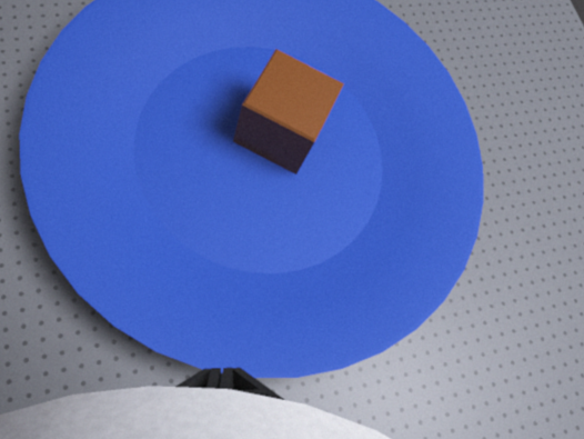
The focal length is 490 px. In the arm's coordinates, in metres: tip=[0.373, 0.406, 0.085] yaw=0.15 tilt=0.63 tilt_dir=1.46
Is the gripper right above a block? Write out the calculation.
Block: at (285, 111)
Where the gripper would land if it went straight down: (192, 391)
Offset right in the image ≈ 0.044 m
Offset up in the image ≈ 0.135 m
Image right, in the arm's axes = (cos(yaw), sin(yaw)) = (cos(0.15), sin(0.15)) = (0.989, 0.149)
Image up, in the arm's axes = (-sin(yaw), cos(yaw)) = (-0.149, 0.989)
Move = offset right · image right + offset up · image up = 0.044 · (0.989, 0.149) + 0.135 · (-0.149, 0.989) = (0.023, 0.140) m
Goal = tip + move = (0.373, 0.406) + (0.023, 0.140) = (0.396, 0.546) m
Distance to move = √(0.023² + 0.140²) = 0.142 m
Lined up (within 0.02 m)? 0.142 ≥ 0.02, so no
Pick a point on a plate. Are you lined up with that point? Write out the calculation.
Plate: at (227, 212)
Where the gripper would land if it went straight down: (192, 391)
Offset right in the image ≈ 0.017 m
Offset up in the image ≈ 0.093 m
Image right, in the arm's axes = (cos(yaw), sin(yaw)) = (cos(0.15), sin(0.15)) = (0.989, 0.149)
Image up, in the arm's axes = (-sin(yaw), cos(yaw)) = (-0.149, 0.989)
Move = offset right · image right + offset up · image up = 0.017 · (0.989, 0.149) + 0.093 · (-0.149, 0.989) = (0.003, 0.095) m
Goal = tip + move = (0.373, 0.406) + (0.003, 0.095) = (0.376, 0.501) m
Distance to move = √(0.003² + 0.095²) = 0.095 m
Lined up (within 0.02 m)? 0.095 ≥ 0.02, so no
